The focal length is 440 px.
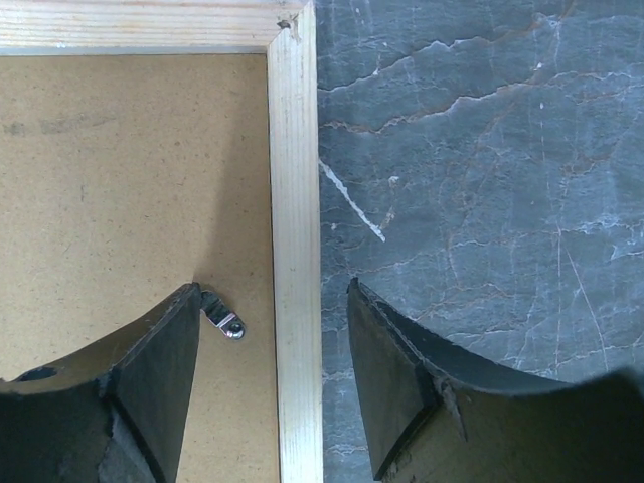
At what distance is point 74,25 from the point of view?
0.418 feet

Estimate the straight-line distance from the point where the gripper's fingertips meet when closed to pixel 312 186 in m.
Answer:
0.04

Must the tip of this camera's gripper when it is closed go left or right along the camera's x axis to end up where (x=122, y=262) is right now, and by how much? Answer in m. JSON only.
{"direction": "left", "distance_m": 0.054}

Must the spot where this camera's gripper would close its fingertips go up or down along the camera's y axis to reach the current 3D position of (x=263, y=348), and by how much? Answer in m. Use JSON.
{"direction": "down", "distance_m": 0.025}

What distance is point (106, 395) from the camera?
64 mm

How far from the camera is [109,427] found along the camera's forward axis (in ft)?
0.21

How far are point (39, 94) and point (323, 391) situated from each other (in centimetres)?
15.1

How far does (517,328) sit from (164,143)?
0.530 ft

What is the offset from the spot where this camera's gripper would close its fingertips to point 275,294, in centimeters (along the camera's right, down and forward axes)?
(-0.1, 0.3, 1.7)

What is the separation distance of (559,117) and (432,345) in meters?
0.13

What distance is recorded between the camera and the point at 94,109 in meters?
0.14

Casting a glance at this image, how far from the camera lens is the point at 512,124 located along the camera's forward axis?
0.573 feet

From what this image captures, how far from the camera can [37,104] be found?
0.13 meters

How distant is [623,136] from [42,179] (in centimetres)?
22.0

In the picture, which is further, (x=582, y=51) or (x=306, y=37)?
(x=582, y=51)

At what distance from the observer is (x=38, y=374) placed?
0.224 feet

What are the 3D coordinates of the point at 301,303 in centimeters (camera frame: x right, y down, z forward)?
(-0.8, 2.4, 16.8)

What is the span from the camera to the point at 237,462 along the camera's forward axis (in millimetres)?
175

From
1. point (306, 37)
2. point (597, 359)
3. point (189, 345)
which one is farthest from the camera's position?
point (597, 359)

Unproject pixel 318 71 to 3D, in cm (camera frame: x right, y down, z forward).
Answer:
(-0.2, -6.0, 15.6)

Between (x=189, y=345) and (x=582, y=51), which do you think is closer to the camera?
(x=189, y=345)

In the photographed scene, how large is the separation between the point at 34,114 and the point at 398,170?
12.8 centimetres

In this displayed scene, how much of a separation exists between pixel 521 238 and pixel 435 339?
107mm

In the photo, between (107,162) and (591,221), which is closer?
(107,162)

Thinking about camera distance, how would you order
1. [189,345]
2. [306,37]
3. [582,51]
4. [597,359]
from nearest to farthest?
[189,345], [306,37], [582,51], [597,359]

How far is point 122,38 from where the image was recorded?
0.13 metres

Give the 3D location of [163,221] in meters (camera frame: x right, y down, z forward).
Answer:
(-0.056, -0.007, 0.150)
